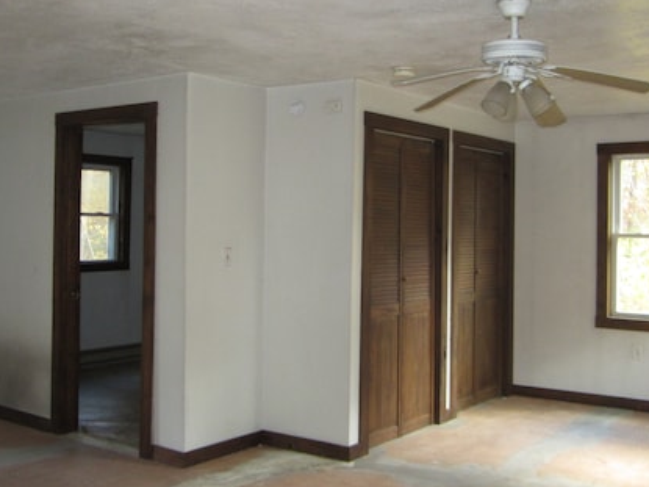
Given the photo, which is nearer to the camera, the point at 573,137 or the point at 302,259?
the point at 302,259

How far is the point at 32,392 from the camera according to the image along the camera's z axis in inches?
225

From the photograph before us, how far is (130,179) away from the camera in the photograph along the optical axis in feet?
27.2

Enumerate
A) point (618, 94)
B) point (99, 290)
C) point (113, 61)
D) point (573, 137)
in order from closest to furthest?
point (113, 61) < point (618, 94) < point (573, 137) < point (99, 290)

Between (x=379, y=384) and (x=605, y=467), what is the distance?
146 cm

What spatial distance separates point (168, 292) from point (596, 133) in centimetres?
368

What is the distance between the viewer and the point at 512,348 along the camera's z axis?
22.3ft

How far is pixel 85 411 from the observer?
6.14m

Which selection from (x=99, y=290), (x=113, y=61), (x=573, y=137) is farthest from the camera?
(x=99, y=290)

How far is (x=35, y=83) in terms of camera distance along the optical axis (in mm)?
5164

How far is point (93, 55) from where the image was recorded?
4254 mm

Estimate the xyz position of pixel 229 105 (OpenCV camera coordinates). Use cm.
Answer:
(-60, -86, 496)

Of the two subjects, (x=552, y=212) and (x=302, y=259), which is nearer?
(x=302, y=259)

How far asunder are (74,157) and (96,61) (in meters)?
1.26

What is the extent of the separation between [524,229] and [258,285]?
2661 millimetres

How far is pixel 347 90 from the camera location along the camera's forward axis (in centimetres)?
485

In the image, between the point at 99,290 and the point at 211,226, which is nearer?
the point at 211,226

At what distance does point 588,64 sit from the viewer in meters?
4.23

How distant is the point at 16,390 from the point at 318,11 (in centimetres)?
392

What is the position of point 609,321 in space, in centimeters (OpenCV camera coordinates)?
(228, 62, 633)

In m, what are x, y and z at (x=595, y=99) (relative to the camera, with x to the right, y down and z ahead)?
(1.87, -1.00, 5.43)

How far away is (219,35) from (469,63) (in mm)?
1377

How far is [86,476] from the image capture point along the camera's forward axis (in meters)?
4.58
